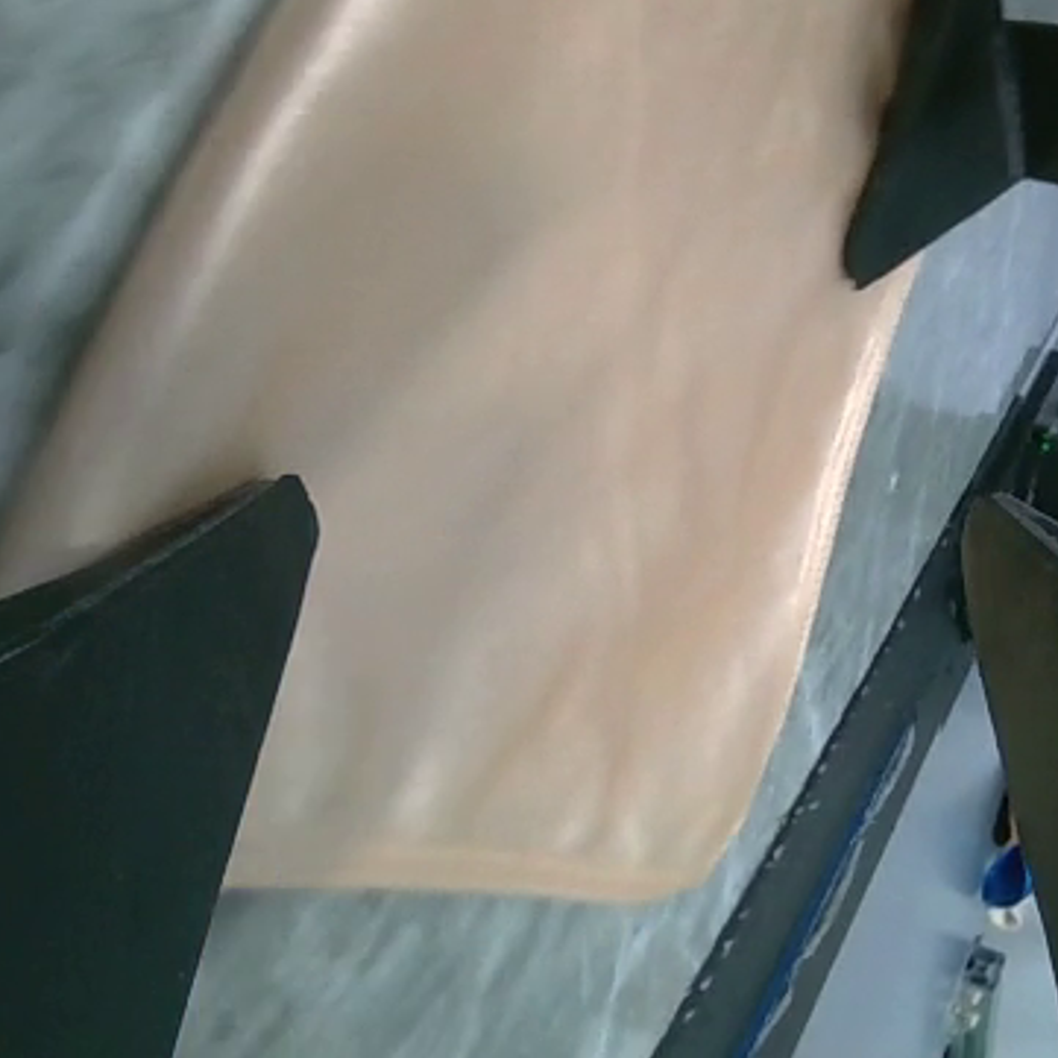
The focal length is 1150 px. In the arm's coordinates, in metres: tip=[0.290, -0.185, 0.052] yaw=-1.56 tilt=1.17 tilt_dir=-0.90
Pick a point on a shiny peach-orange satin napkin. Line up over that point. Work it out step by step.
Shiny peach-orange satin napkin: pixel (487, 271)
Where the gripper would land: (388, 459)
Error right in the picture ≈ 0.023 m
Error up in the picture ≈ 0.024 m
Picture right, in the arm's axes = (cos(yaw), sin(yaw)) = (cos(-1.56), sin(-1.56)) = (0.011, -1.000)
Picture up, in the arm's axes = (-sin(yaw), cos(yaw)) = (1.000, 0.011)
Move = error right × picture right + error up × picture up = 0.023 × (0.011, -1.000) + 0.024 × (1.000, 0.011) = (0.024, -0.023) m
Goal = tip + move = (0.290, -0.185) + (0.024, -0.023) = (0.314, -0.208) m
Length of the move = √(0.024² + (-0.023)²) = 0.033 m
Already lined up (within 0.02 m)? 0.033 ≥ 0.02, so no
